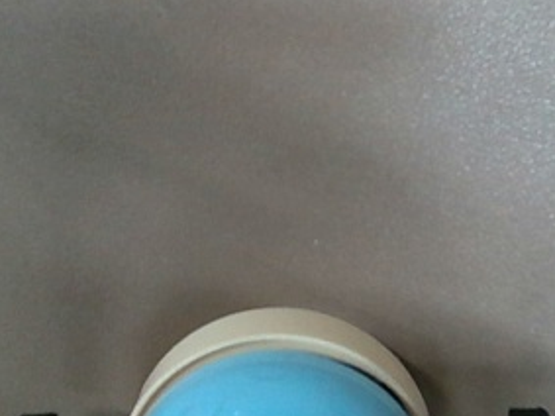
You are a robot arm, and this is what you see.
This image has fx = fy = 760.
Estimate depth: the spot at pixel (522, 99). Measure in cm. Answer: 14.2cm.
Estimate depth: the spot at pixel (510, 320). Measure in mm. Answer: Depth: 152mm.
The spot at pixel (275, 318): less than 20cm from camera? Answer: Yes
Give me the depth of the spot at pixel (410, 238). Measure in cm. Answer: Close to 15.0cm.
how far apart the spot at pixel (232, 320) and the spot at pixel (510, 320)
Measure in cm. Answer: Roughly 5.6cm in a straight line.
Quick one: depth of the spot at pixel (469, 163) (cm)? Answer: I'd say 14.6cm.
